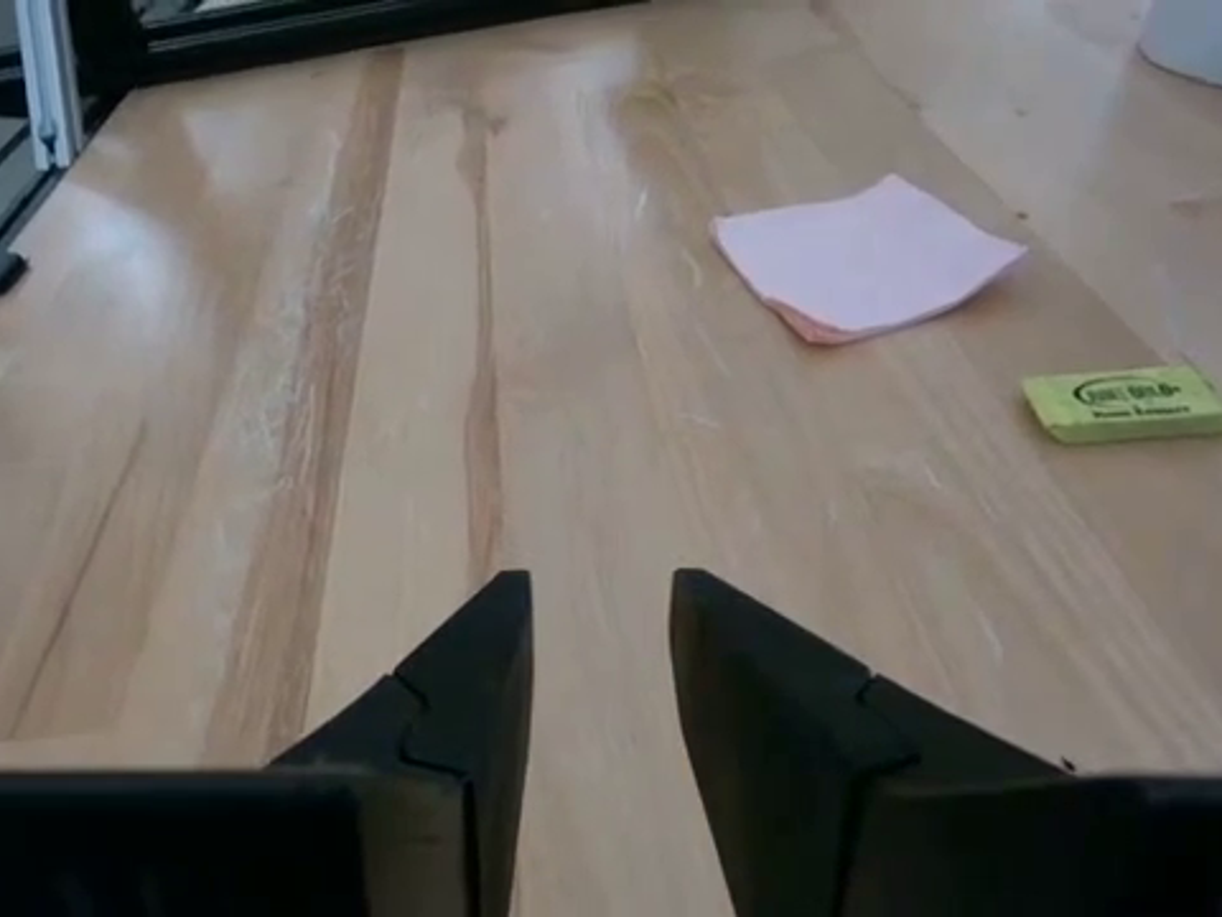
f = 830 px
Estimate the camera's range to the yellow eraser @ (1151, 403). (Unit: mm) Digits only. 209
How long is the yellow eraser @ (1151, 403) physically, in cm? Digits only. 4.5
